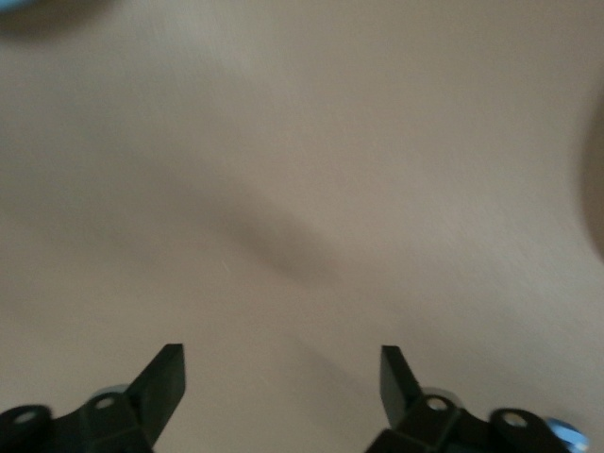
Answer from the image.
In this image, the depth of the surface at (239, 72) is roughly nine inches.
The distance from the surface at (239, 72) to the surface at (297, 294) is six inches.
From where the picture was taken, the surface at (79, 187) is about nine inches away.
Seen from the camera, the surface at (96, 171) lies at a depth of nine inches.
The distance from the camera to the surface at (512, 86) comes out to eight inches.
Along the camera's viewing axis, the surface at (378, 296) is ten inches out.
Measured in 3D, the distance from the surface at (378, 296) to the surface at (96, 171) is eight inches.
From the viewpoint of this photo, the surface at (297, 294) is ten inches away.
